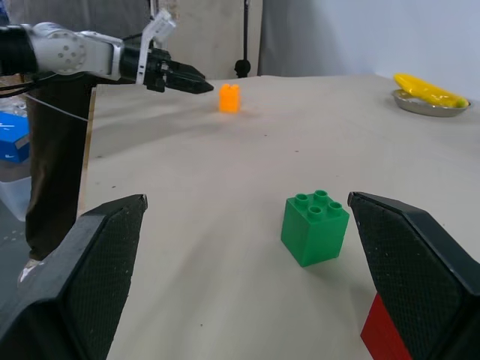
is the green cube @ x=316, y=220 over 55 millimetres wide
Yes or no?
no
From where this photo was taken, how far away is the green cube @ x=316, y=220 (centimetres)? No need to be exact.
20 centimetres
